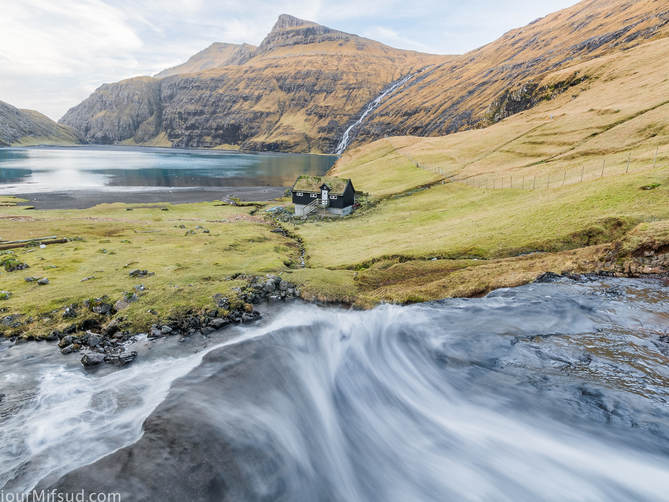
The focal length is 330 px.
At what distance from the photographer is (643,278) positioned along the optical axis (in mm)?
21027

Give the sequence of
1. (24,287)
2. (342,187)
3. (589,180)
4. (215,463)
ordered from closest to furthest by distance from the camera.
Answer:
(215,463) < (24,287) < (589,180) < (342,187)

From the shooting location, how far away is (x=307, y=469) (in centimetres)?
1263

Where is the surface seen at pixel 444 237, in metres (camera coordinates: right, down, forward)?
(12.12, -1.44, 36.77)

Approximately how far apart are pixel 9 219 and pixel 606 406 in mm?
79663

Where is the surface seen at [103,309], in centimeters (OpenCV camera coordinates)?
(-1504, 382, 2197)

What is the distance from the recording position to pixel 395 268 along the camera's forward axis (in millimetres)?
30172

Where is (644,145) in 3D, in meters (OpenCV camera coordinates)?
(50.06, -16.94, 53.44)

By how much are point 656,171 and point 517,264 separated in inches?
913

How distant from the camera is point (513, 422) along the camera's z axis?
13.8 metres

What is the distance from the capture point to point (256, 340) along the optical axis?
19.9 meters

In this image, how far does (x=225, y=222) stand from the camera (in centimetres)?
6010

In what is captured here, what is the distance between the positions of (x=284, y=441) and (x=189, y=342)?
30.8 feet

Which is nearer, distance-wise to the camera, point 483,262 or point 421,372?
point 421,372

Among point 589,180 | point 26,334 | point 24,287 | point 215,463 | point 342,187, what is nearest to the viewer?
point 215,463

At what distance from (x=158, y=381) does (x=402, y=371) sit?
1217cm

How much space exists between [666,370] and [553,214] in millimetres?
23181

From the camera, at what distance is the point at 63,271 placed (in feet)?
94.5

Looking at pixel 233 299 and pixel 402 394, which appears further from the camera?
pixel 233 299

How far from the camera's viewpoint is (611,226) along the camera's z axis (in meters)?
27.0

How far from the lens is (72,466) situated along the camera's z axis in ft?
35.8

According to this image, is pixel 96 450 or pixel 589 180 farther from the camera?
pixel 589 180

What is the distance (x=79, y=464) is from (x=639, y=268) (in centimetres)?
3066
